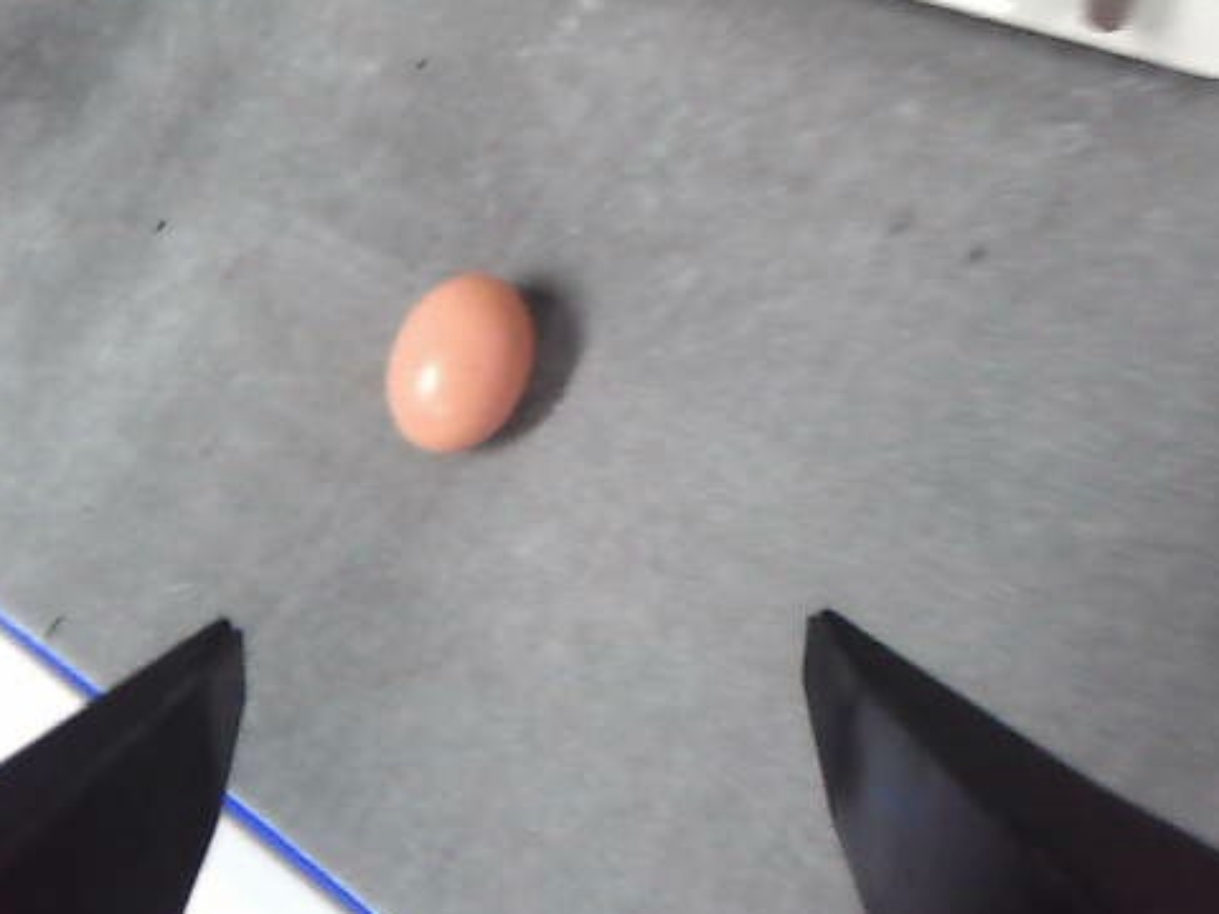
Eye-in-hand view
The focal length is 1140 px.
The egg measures 1.7 in across.
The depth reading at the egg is 13.6 in.
